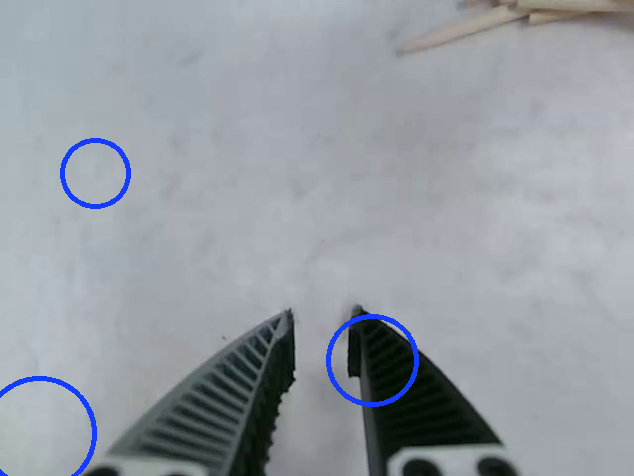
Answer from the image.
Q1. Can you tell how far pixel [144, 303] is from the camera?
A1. roughly 168 millimeters

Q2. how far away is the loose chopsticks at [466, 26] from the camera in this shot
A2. roughly 150 millimeters

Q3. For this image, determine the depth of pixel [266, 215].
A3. roughly 160 millimeters

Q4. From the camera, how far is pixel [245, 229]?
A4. roughly 162 millimeters

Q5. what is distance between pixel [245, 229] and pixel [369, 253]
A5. roughly 47 millimeters

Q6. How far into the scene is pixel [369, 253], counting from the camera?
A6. roughly 146 millimeters

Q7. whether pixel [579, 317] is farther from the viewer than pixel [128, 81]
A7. no

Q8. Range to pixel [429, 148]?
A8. roughly 146 millimeters

